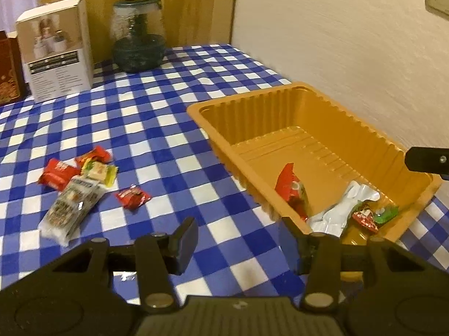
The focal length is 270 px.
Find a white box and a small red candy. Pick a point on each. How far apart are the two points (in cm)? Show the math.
White box: at (56, 49), depth ≈ 40.5 cm
Small red candy: at (133, 197), depth ≈ 28.4 cm
Difference across the image ≈ 33.9 cm
Depth difference = 40.5 − 28.4 = 12.1 cm
Total distance = √(difference across the image² + depth difference²) = √(33.9² + 12.1²) = 36.0 cm
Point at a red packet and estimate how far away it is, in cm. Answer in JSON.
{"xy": [290, 188], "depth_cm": 25.0}
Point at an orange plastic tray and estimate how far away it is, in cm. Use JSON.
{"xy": [246, 98], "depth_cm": 37.2}
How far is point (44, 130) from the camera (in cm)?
37.9
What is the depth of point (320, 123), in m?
0.408
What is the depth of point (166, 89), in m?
0.507
